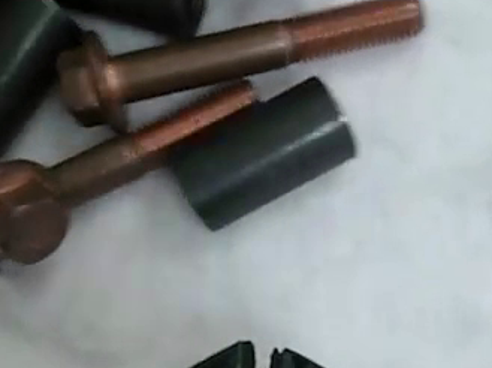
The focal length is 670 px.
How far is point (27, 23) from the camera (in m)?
0.12
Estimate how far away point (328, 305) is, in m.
0.13
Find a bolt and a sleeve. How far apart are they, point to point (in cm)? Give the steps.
Bolt: at (247, 48), depth ≈ 13.1 cm
Sleeve: at (262, 153), depth ≈ 12.2 cm
Offset across the image ≈ 2.2 cm
Depth offset = 13.1 − 12.2 = 0.9 cm
Distance = √(offset across the image² + depth offset²) = √(2.2² + 0.9²) = 2.4 cm
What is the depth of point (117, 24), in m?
0.14
